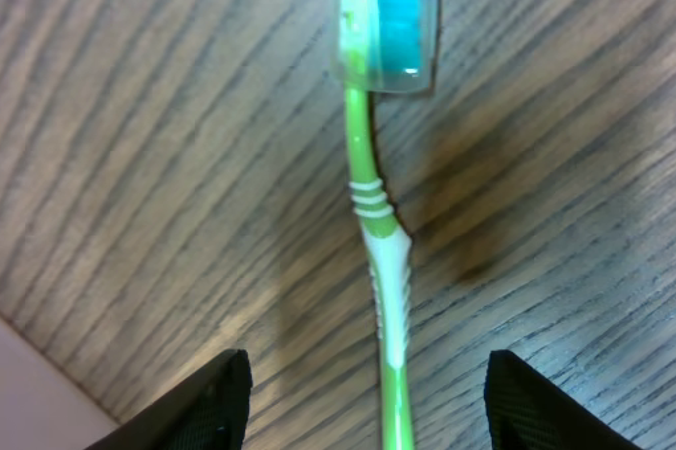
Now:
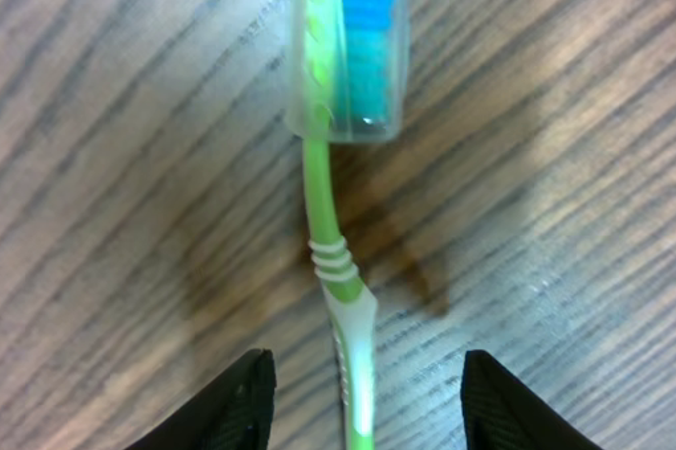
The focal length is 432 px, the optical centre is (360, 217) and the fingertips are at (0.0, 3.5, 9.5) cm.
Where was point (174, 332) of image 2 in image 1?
[275, 280]
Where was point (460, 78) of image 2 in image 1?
[532, 34]
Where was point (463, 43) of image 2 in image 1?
[533, 0]
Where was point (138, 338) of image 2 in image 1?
[247, 284]
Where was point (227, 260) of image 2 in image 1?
[320, 214]
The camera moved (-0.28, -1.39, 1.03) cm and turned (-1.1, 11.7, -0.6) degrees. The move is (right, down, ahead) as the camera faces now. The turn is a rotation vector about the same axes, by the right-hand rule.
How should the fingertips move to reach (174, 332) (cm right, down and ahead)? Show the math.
In image 1: (275, 280)
Lens distortion: small
Corrected for the turn = (275, 280) rotated by (1.1, -11.7, 0.6) degrees = (178, 274)
Disparity in y = 274 - 332 = -58 px
Pixels from centre = 274 - 217 = 57 px
Depth = (focal length * move down - pixels from centre * move ahead) / disparity = (432 * (-1.39) - 57 * 1.03) / (-58) = (-600.48 - 58.71) / (-58) = -659.19 / (-58) = 11.4 cm
Right of the camera = (x - centre x) * depth / focal length = (174 - 360) * 11.4 / 432 = -4.9 cm
Down from the camera = (y - centre y) * depth / focal length = (332 - 217) * 11.4 / 432 = 3.0 cm
From the fingertips = (right, down, depth) - fingertips = (-4.9, 3.0, 11.4) - (0.0, 3.5, 9.5) = (-4.9, -0.5, 1.9) cm
If I closed now, would that point be between the fingertips? no
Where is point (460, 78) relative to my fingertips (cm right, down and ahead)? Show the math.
In image 1: (532, 34)
Lens distortion: small
Corrected for the turn = (532, 34) rotated by (1.1, -11.7, 0.6) degrees = (439, 36)
Disparity in y = 36 - 78 = -42 px
Pixels from centre = 36 - 217 = -181 px
Depth = (focal length * move down - pixels from centre * move ahead) / disparity = (432 * (-1.39) - (-181) * 1.03) / (-42) = (-600.48 - (-186.43)) / (-42) = -414.05 / (-42) = 9.9 cm
Right of the camera = (x - centre x) * depth / focal length = (460 - 360) * 9.9 / 432 = 2.3 cm
Down from the camera = (y - centre y) * depth / focal length = (78 - 217) * 9.9 / 432 = -3.2 cm
From the fingertips = (right, down, depth) - fingertips = (2.3, -3.2, 9.9) - (0.0, 3.5, 9.5) = (2.3, -6.7, 0.4) cm
If I closed now, would that point be between the fingertips? no
